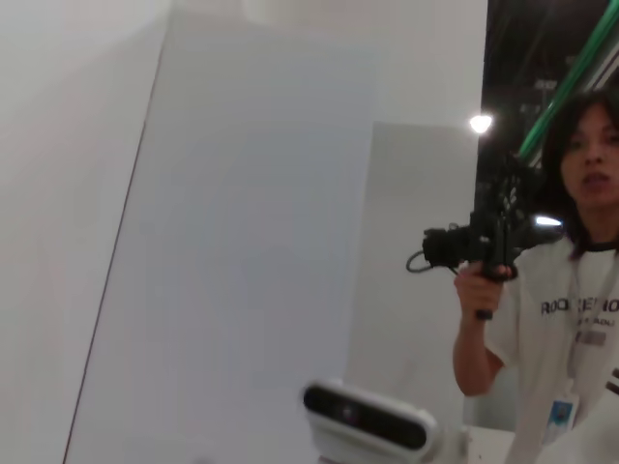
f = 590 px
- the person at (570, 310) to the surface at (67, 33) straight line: 942 mm
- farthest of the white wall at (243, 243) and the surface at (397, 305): the surface at (397, 305)
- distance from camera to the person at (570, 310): 1086 mm
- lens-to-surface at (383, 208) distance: 2194 mm
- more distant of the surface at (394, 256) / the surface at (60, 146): the surface at (394, 256)
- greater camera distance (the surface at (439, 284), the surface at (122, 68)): the surface at (439, 284)
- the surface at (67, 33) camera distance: 767 mm
